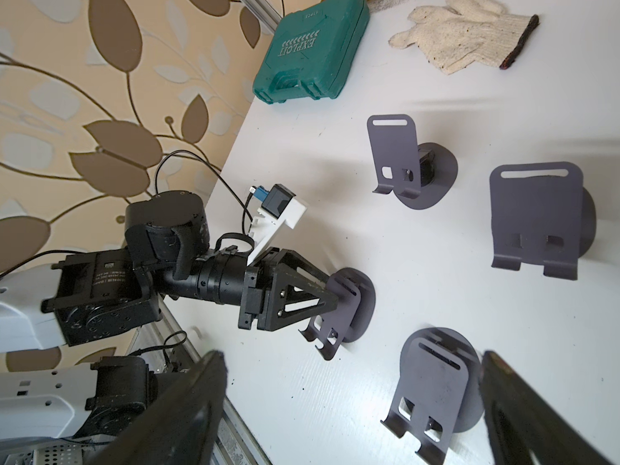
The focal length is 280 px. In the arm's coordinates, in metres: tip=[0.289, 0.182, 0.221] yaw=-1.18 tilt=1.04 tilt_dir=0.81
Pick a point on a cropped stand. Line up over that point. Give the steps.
Cropped stand: pixel (415, 170)
Spot straight below the gripper: (487, 362)
Error right in the image ≈ -0.027 m
Error up in the image ≈ 0.170 m
Image right, in the arm's axes = (cos(yaw), sin(yaw)) = (cos(-1.18), sin(-1.18)) = (0.381, -0.925)
Image up, in the arm's axes = (-sin(yaw), cos(yaw)) = (0.925, 0.381)
Move = error right × image right + error up × image up = -0.027 × (0.381, -0.925) + 0.170 × (0.925, 0.381) = (0.147, 0.090) m
New position = tip + move = (0.289, 0.182) + (0.147, 0.090) = (0.436, 0.272) m
Distance to move = √(0.147² + 0.090²) = 0.172 m
Lined up before moving (within 0.02 m)? 0.172 ≥ 0.02, so no
